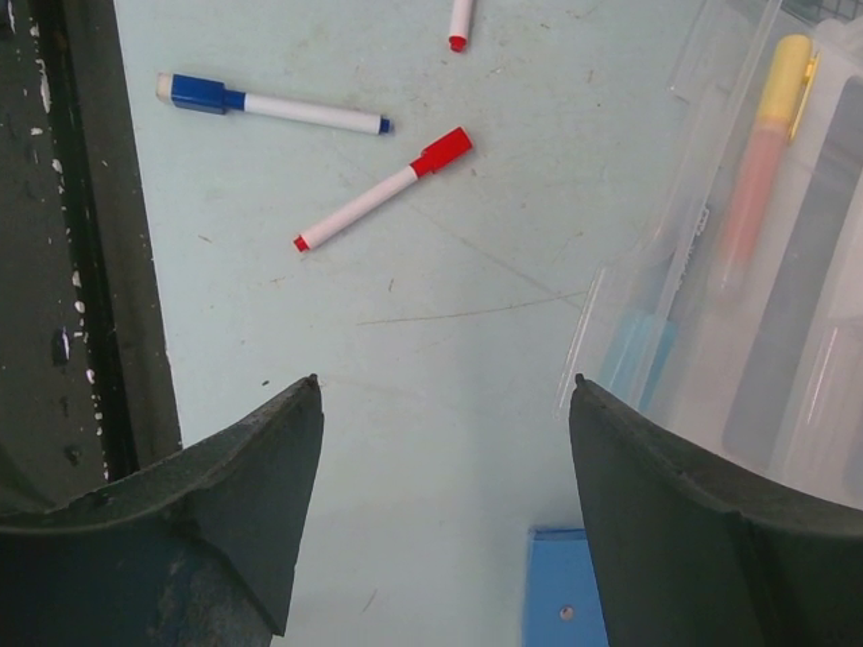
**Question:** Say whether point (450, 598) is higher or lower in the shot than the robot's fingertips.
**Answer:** Lower

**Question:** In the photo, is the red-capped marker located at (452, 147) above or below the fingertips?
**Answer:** Above

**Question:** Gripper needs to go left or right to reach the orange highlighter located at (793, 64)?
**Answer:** Right

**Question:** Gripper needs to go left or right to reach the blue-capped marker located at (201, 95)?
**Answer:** Left

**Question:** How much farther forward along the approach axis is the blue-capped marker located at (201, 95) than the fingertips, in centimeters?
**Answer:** 17.9 centimeters

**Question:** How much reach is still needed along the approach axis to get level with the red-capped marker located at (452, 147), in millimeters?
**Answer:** 181 millimeters

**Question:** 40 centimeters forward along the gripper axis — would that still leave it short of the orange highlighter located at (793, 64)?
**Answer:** No

